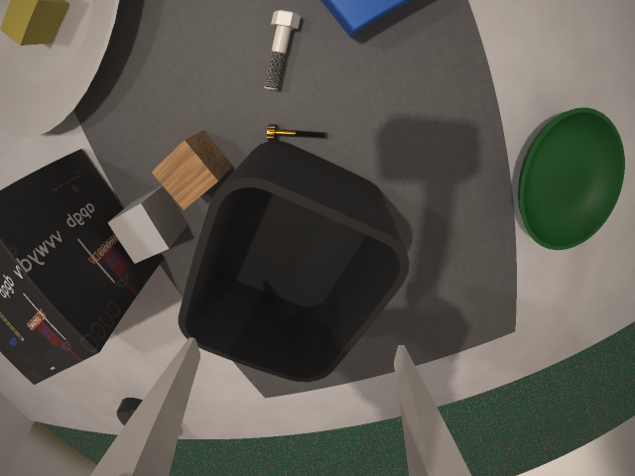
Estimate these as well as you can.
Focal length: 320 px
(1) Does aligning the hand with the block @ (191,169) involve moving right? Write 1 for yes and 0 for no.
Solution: 0
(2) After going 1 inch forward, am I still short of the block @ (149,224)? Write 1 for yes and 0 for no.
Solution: 1
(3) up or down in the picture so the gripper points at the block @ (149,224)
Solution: up
